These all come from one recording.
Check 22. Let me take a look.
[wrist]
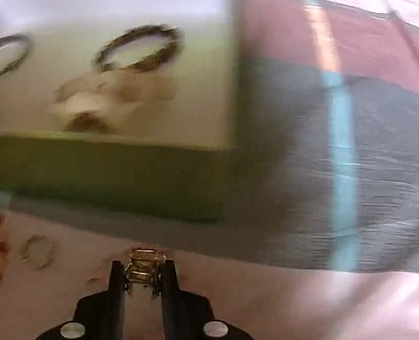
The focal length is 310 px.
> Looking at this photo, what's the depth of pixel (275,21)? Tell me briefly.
Pixel (275,21) sits about 10.5 inches away.
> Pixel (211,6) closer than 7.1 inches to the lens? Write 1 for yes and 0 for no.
0
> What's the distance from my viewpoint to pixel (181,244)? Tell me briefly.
Roughly 6.4 inches from the viewpoint.
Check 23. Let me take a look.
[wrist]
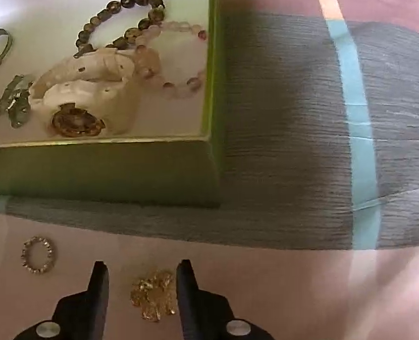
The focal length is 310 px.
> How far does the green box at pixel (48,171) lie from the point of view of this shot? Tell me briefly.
Maybe 4.6 inches.
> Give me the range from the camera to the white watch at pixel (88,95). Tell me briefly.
The white watch at pixel (88,95) sits about 5.6 inches away.
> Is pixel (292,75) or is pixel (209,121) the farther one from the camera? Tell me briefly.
The farther one is pixel (292,75).
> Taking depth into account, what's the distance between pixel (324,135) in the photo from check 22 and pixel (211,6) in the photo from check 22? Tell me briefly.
Around 6.2 inches, point to point.
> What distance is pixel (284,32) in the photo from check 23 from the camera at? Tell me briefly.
It's about 7.6 inches away.
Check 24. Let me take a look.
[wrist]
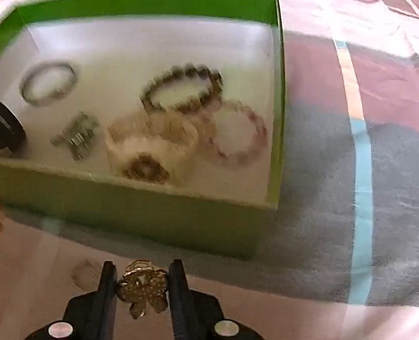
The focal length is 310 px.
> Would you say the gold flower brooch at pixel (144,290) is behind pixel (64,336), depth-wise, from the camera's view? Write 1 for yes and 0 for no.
1
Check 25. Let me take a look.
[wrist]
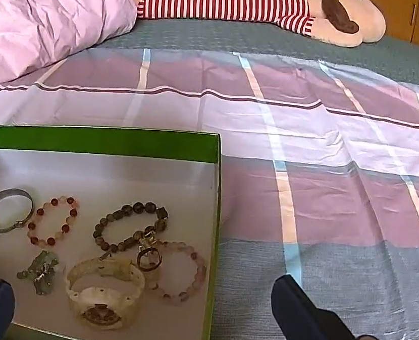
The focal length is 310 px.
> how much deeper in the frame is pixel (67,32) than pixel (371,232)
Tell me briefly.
Something like 11.1 inches.
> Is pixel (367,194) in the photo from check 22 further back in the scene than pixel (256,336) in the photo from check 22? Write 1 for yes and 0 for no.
1
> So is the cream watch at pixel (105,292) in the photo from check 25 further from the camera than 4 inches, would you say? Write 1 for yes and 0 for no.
1
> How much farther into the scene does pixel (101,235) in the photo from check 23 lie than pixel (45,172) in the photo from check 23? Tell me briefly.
Roughly 1.4 inches farther from the camera.
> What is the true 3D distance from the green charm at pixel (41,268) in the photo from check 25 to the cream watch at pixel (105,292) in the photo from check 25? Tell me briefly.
Around 3.4 inches.
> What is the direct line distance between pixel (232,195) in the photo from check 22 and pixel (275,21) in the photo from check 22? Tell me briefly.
7.3 inches or so.
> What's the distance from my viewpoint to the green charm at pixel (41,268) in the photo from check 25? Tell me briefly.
About 9.4 inches.
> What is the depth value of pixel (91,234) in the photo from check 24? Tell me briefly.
It's about 7.7 inches away.
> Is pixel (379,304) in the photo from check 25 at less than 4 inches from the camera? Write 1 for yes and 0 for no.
0
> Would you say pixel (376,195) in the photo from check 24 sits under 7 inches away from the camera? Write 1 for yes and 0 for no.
0
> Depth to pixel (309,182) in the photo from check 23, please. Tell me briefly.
Close to 6.1 inches.
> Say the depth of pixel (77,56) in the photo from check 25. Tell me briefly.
About 25.1 inches from the camera.
